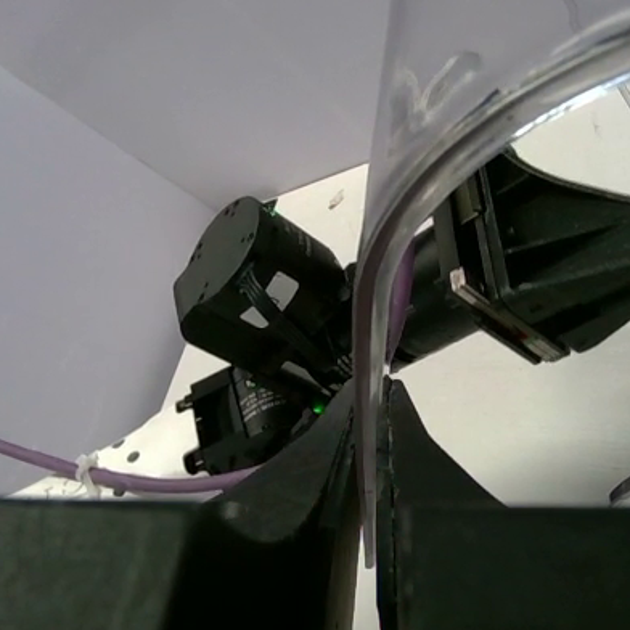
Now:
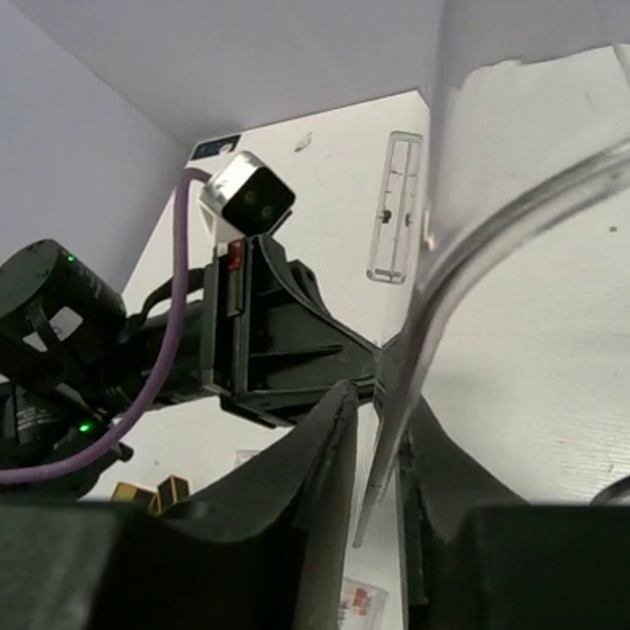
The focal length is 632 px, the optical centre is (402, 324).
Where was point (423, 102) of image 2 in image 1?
hidden
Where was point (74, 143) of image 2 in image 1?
[123, 225]
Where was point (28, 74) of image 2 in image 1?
[77, 167]
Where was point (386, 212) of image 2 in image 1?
hidden
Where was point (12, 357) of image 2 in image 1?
moved
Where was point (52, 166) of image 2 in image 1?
[104, 248]
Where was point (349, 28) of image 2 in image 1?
[366, 86]
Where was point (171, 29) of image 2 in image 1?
[202, 109]
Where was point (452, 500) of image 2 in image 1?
on the gripper
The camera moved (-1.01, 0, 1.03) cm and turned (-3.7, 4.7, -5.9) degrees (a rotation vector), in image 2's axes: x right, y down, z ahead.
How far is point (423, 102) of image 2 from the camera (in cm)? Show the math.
Same point in image 1: hidden, so can't triangulate
Depth ≈ 73.7 cm
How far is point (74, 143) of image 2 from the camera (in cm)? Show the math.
Same point in image 1: (123, 225)
Lens distortion: small
Corrected for the turn = (123, 225) rotated by (3.7, -4.7, 5.9) degrees = (69, 145)
Parallax in x = 69 - 74 = -5 px, too small to triangulate
Depth ≈ 90.2 cm
